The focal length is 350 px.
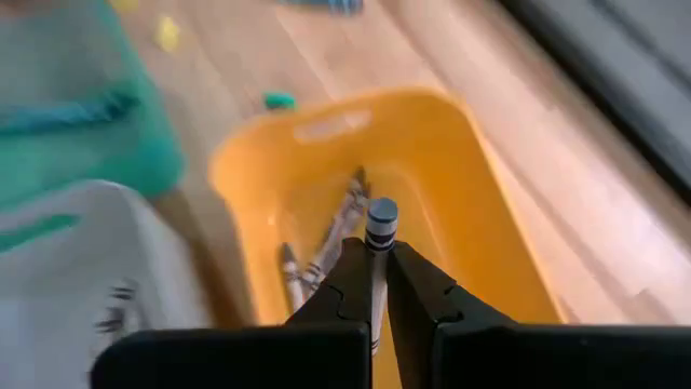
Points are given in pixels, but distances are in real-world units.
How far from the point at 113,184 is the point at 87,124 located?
141 millimetres

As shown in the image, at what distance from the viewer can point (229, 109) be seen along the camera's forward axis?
276 millimetres

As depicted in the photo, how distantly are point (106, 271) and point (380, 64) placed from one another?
0.838 ft

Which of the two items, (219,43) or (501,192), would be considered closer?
(501,192)

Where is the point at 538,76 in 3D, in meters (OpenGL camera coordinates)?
(0.161, 0.102, -0.301)

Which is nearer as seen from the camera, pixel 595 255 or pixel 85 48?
pixel 595 255

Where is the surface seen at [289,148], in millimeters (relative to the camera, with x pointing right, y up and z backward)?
(-38, 27, -212)

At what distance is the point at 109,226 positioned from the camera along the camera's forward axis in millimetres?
198

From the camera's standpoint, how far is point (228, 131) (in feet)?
0.886

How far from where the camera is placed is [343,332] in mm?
35

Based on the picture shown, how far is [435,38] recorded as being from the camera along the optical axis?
0.310m

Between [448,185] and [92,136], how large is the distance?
266mm

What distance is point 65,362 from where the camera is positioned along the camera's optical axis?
211 millimetres

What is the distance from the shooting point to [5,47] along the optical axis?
0.932ft

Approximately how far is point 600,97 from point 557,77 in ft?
0.125

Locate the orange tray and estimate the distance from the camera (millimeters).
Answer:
(474, 195), 206 millimeters

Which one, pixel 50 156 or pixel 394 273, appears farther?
pixel 50 156

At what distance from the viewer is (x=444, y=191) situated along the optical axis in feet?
0.791
